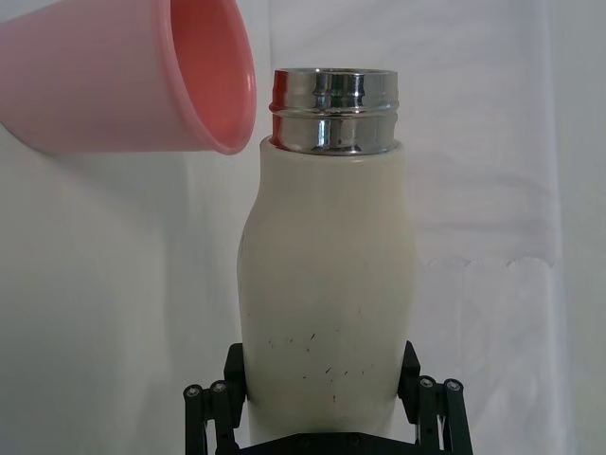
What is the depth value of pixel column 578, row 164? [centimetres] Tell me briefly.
Close to 37.0 cm.
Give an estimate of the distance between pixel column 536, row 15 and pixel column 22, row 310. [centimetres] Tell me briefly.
They're about 47.6 cm apart.
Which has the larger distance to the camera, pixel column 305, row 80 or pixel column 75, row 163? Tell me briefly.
That's pixel column 75, row 163.
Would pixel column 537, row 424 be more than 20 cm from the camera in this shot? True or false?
True
